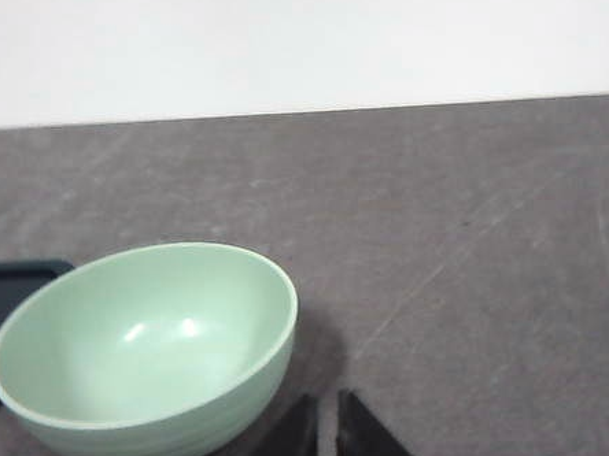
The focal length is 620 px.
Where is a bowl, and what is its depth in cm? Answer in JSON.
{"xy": [151, 353], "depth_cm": 34.9}
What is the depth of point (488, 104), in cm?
68.5
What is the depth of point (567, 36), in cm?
65.1
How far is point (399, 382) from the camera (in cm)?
31.6
